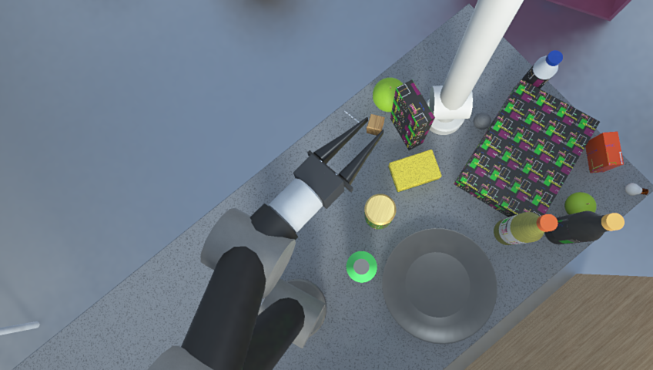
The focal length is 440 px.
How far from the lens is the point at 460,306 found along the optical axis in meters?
0.978

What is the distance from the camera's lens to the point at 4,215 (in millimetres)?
1989

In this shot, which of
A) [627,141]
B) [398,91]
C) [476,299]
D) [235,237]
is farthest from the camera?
[627,141]

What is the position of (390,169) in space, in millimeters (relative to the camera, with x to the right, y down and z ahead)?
(150, -35, 1021)

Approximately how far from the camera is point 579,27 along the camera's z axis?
192.2 cm

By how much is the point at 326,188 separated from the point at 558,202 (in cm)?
62.3

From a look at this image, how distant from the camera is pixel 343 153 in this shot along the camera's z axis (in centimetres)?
106.7

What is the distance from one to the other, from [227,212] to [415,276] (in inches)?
20.16

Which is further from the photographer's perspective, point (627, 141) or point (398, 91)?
point (627, 141)

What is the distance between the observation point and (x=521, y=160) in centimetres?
97.4

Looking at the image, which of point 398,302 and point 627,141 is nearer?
point 398,302

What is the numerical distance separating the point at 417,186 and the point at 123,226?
4.728ft

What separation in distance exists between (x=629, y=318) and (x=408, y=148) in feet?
2.543

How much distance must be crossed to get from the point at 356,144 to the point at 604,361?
82.1 cm

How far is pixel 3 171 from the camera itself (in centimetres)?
202.9

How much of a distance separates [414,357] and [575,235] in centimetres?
42.3

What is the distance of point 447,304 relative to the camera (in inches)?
38.61

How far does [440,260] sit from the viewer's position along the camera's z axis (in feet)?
3.278

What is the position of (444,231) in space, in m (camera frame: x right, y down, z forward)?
(0.268, 0.106, 0.992)

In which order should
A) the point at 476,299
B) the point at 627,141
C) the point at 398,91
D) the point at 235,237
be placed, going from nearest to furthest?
the point at 235,237
the point at 398,91
the point at 476,299
the point at 627,141

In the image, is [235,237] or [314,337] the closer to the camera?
[235,237]

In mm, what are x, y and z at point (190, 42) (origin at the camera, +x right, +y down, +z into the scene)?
(-643, -676, 2068)

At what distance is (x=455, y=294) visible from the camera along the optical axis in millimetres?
983
